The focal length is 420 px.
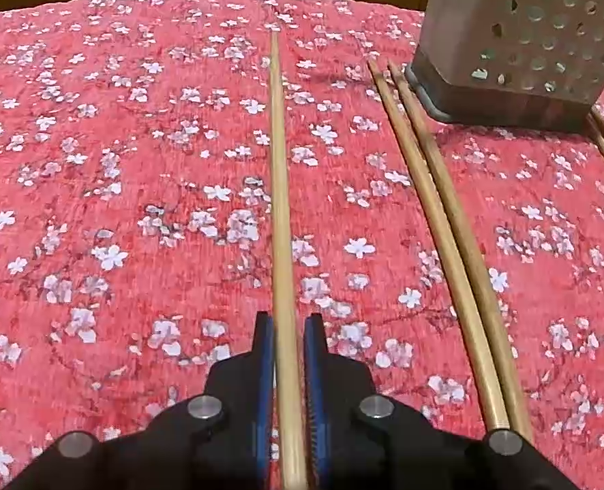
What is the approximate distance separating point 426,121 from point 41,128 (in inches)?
7.85

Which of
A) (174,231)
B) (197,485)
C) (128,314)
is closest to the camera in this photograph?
(197,485)

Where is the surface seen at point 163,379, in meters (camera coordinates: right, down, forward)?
(-0.041, 0.040, 0.115)

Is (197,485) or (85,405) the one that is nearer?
(197,485)

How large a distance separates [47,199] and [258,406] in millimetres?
128

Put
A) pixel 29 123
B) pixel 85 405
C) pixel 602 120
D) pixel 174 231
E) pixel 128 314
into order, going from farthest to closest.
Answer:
pixel 602 120 → pixel 29 123 → pixel 174 231 → pixel 128 314 → pixel 85 405

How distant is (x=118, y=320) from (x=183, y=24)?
8.43 inches

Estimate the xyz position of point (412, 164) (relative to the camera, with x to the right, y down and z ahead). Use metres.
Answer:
(0.050, -0.036, 0.182)

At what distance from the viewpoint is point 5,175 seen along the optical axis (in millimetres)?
154

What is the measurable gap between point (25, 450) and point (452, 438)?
0.115 meters

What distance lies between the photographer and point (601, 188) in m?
0.199

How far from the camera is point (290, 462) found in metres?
0.099

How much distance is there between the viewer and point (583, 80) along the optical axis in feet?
0.645

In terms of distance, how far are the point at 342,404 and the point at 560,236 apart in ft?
0.476

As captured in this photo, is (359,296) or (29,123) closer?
(359,296)

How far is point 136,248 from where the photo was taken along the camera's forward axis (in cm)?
14.1

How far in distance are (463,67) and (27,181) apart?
21.3cm

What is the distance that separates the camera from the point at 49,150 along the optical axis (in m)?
0.165

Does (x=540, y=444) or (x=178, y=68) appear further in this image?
(x=178, y=68)

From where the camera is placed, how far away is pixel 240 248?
0.147 meters

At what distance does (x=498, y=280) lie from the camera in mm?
151

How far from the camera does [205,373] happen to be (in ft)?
0.387

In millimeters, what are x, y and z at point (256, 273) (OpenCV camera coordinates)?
(-15, 10, 141)
